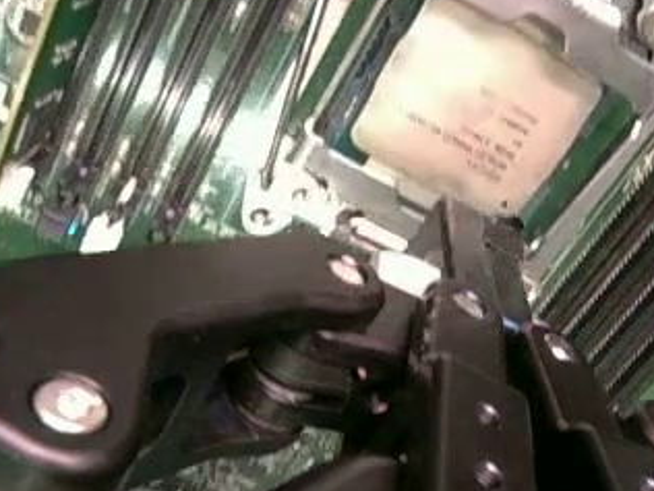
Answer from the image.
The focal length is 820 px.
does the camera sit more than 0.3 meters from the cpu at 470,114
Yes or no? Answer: No.
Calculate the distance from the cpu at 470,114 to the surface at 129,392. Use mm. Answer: 115 millimeters.
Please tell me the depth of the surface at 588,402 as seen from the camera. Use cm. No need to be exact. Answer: 11 centimeters.
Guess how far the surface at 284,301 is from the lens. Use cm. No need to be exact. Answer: 10 centimeters.
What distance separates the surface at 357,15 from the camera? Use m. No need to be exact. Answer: 0.17 meters.
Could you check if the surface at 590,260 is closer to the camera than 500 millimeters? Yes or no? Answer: Yes.
